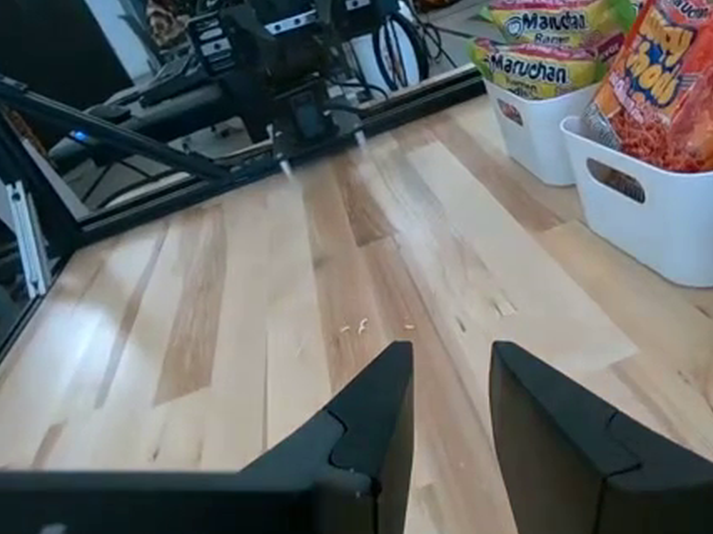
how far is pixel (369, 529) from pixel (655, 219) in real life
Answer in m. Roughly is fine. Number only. 0.30
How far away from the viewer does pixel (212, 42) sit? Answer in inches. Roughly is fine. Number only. 21
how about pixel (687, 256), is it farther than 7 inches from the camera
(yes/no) Yes
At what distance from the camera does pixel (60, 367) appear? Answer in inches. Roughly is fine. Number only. 19
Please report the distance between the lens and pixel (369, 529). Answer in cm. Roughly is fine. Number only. 6
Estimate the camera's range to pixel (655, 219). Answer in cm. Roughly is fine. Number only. 30
